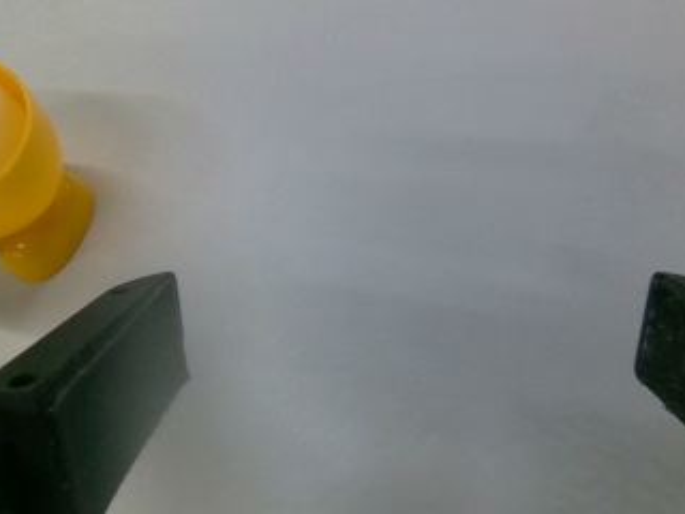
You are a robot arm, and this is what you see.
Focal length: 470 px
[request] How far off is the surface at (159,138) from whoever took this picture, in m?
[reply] 0.229
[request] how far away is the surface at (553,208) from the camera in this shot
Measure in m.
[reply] 0.165
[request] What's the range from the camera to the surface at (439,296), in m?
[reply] 0.159
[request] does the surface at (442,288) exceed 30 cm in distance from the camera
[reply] No.
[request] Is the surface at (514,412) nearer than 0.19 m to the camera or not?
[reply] Yes.
